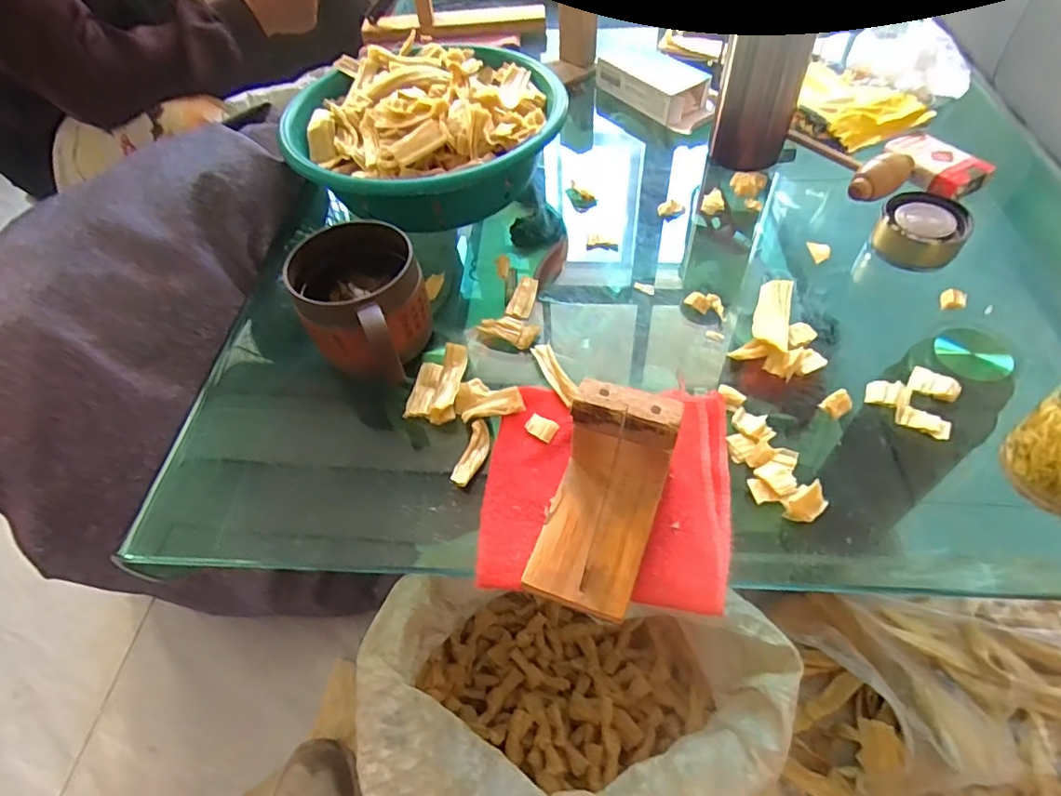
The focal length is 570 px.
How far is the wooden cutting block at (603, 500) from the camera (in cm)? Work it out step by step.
Edge pixels: (635, 388), (571, 607)
Real size: about 13.0 cm
Size in pixels = sqrt((635 - 571)^2 + (607 - 388)^2) = 228 px
Depth = focal length * real size / size in pixels = 570 * 13.0 / 228 = 32.5 cm
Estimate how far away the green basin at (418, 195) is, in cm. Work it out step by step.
Edge pixels: (283, 159), (568, 101)
Real size: about 28.2 cm
Size in pixels = sqrt((568 - 283)^2 + (159 - 101)^2) = 291 px
Depth = focal length * real size / size in pixels = 570 * 28.2 / 291 = 55.2 cm
